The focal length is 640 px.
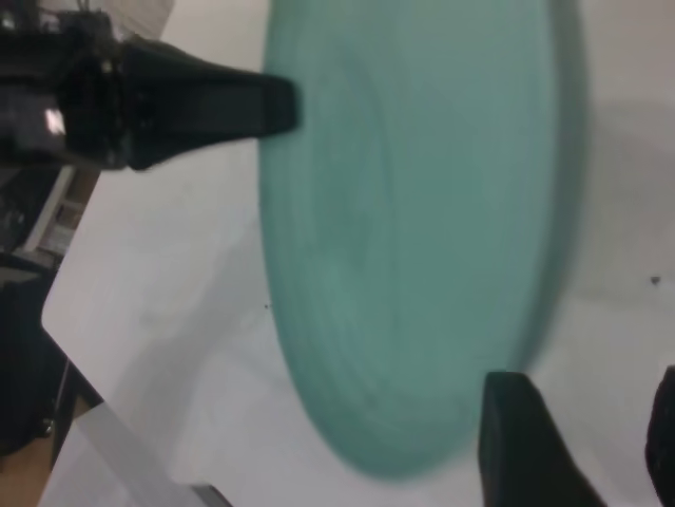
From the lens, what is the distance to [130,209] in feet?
2.41

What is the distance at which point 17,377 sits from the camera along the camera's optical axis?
2.01 metres

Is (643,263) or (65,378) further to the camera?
(65,378)

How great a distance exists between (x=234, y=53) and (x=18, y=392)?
172.2 cm

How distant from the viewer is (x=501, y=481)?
91 millimetres

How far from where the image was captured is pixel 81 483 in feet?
4.31

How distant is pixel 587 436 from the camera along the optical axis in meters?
0.31

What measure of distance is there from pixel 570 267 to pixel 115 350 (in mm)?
474

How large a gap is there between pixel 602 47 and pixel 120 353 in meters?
0.51

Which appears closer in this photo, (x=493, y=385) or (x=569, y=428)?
(x=493, y=385)

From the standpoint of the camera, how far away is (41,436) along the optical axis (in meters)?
2.07

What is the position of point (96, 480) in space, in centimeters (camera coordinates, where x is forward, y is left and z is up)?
(128.2, 46.6, -43.8)

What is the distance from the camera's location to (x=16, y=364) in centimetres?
201.2

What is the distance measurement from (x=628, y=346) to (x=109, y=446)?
119.6 cm

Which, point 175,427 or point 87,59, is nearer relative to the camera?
point 87,59

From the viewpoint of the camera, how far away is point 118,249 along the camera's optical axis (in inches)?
28.50

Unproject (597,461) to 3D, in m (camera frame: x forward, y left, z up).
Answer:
(0.301, -0.123, -0.094)
